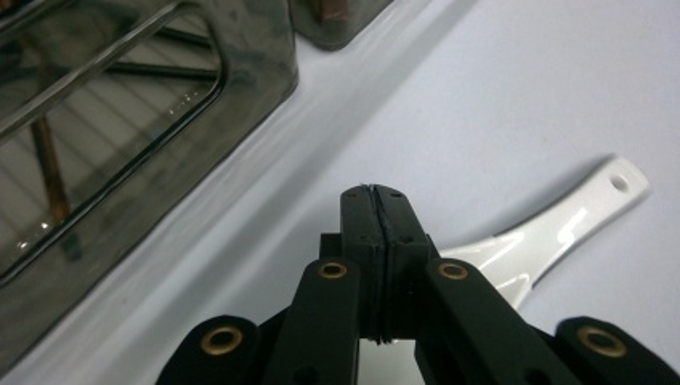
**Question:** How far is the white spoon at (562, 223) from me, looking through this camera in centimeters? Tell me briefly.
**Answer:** 12.3 centimetres.

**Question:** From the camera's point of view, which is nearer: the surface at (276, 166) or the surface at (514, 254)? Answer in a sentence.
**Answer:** That would be the surface at (514, 254).

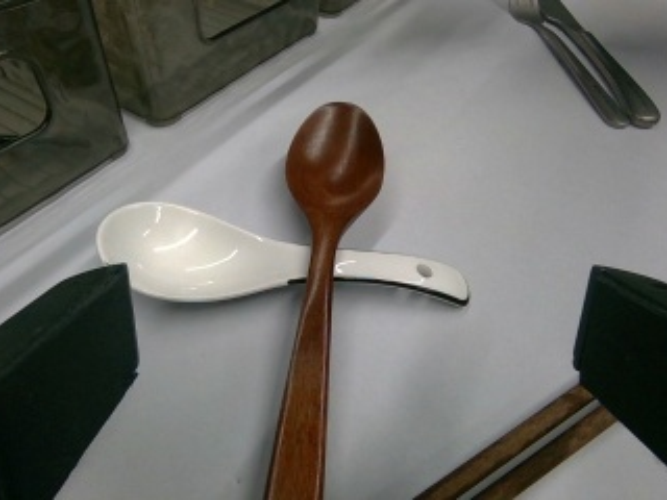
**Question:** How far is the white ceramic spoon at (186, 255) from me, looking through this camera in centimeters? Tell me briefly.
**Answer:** 16.1 centimetres.

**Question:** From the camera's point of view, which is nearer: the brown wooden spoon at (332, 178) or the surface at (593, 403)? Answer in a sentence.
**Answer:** That would be the surface at (593, 403).

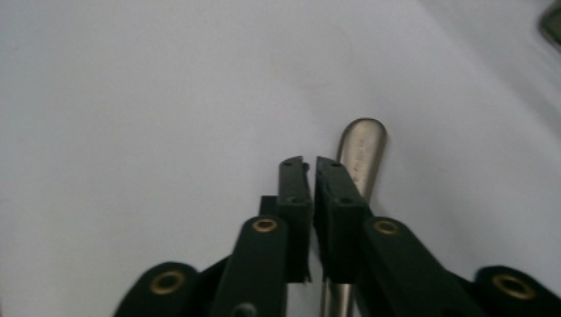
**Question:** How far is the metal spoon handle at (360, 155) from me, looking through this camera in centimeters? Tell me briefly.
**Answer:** 10.2 centimetres.

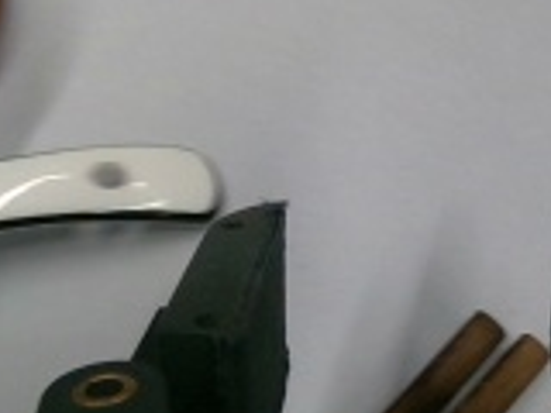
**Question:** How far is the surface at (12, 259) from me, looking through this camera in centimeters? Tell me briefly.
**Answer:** 14.3 centimetres.

